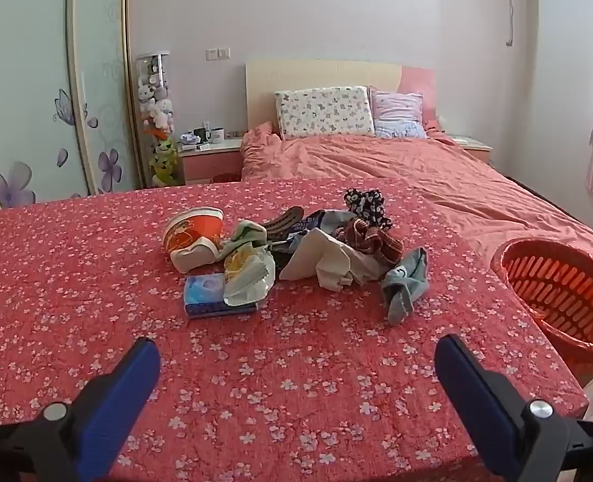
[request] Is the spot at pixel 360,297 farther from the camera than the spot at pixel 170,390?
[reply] Yep.
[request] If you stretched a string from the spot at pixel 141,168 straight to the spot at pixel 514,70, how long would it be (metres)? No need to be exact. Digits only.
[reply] 3.4
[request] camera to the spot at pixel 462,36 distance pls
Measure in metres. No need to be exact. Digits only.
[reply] 2.2
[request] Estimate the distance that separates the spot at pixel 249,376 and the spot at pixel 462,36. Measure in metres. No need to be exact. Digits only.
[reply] 3.0
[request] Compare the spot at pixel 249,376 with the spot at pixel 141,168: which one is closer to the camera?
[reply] spot at pixel 249,376
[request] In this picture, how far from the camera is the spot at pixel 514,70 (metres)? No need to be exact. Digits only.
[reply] 2.3
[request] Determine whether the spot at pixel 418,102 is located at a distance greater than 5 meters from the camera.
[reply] Nope.
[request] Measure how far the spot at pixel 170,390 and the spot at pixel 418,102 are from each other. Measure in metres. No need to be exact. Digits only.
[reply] 2.5
